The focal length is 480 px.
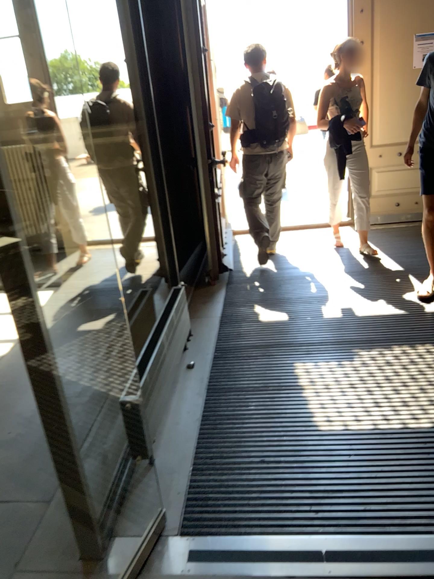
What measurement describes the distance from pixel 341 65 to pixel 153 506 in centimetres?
343

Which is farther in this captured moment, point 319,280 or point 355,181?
point 355,181

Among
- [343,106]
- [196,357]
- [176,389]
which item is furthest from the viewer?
[343,106]

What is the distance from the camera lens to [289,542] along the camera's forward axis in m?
1.64

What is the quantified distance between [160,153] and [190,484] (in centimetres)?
212

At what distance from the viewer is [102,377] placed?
2820 millimetres

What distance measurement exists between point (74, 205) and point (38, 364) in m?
2.73

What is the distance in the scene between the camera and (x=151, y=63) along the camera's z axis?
4.08 metres

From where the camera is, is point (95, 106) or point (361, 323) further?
point (95, 106)

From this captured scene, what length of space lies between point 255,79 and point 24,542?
353 cm

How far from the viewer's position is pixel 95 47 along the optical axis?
11.8 ft

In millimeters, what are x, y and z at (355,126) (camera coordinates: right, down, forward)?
(1171, -1319, 4082)

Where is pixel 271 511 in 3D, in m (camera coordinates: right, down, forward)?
(0.20, 0.84, 1.78)

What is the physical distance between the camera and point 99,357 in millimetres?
3059

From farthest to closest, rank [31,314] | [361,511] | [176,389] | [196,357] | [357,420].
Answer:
1. [196,357]
2. [176,389]
3. [357,420]
4. [361,511]
5. [31,314]

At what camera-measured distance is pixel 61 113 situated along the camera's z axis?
3.67 metres

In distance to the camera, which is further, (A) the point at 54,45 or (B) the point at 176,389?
(A) the point at 54,45

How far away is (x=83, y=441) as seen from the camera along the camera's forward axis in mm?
2115

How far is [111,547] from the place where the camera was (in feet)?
5.49

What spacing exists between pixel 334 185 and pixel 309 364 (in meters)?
2.10

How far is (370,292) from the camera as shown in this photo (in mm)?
3498

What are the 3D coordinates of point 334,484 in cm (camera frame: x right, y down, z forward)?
(46, 78, 187)

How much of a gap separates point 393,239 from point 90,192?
274 cm
